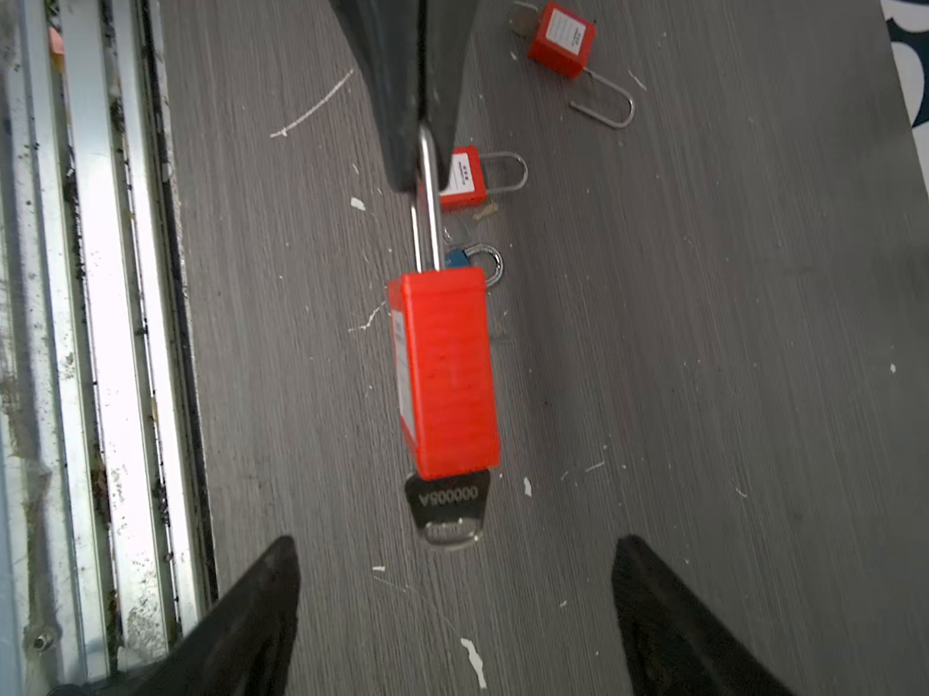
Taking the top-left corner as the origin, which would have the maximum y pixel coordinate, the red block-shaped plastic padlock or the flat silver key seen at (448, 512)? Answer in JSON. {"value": "the flat silver key"}
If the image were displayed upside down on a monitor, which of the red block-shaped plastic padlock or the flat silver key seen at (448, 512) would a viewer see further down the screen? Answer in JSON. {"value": "the red block-shaped plastic padlock"}
